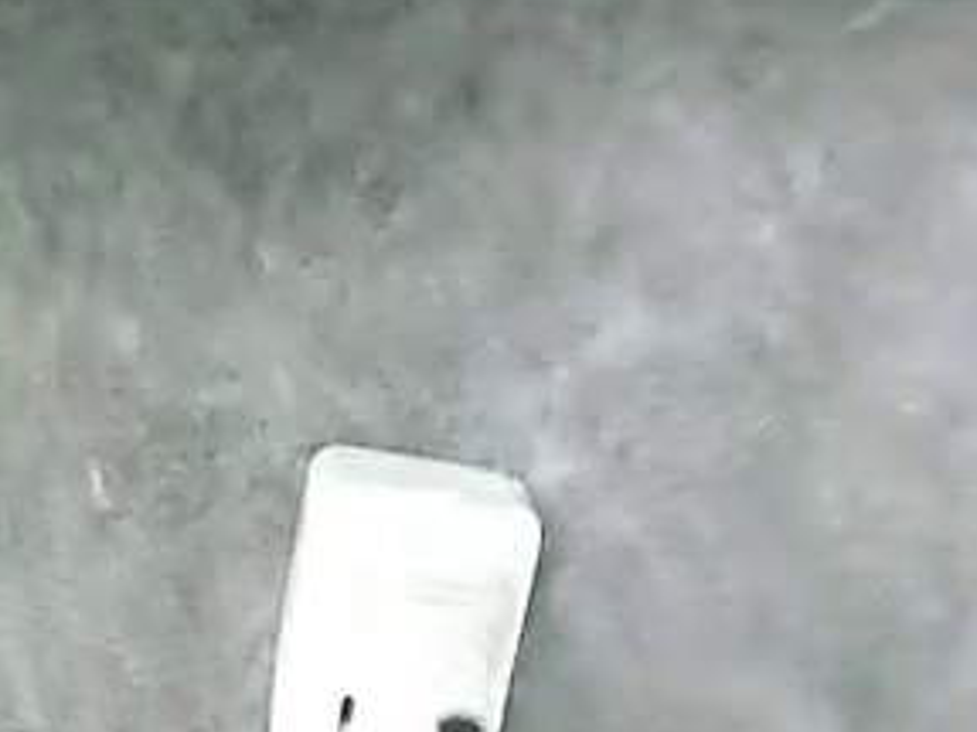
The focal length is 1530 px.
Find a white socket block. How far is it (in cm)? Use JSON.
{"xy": [413, 577], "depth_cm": 20.4}
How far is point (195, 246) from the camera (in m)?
0.20
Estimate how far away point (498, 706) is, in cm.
21.8
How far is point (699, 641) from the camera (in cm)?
22.8
